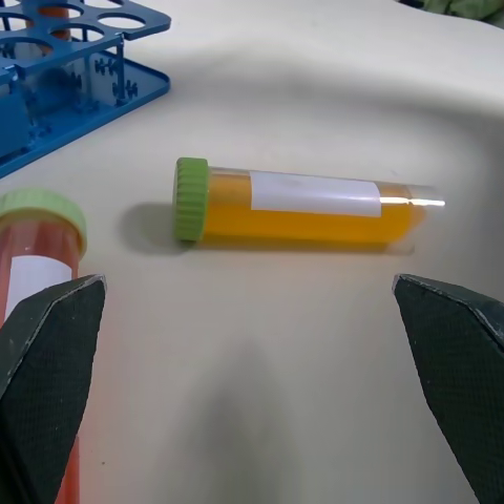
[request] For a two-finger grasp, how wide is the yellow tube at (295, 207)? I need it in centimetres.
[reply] 2.8 cm.
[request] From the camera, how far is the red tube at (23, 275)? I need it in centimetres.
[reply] 12.3 cm.
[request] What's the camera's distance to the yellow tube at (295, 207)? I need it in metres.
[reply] 0.168 m.
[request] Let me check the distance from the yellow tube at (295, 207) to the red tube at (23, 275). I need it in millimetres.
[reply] 103 mm.
